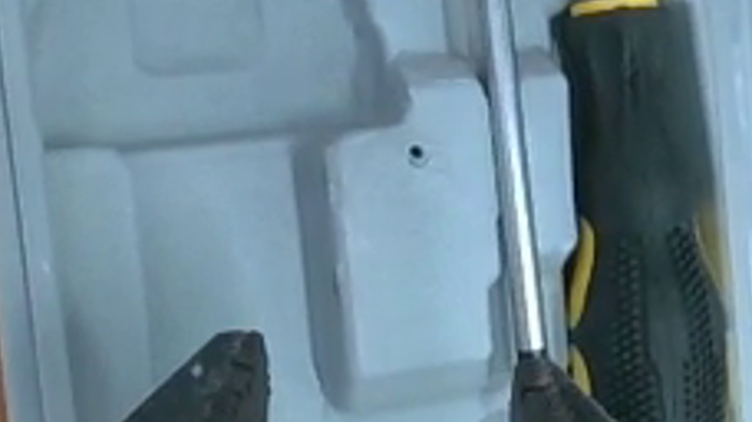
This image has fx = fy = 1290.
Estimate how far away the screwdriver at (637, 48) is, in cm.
21.7
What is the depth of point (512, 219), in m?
0.201
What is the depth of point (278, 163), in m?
0.197
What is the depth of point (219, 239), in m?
0.192
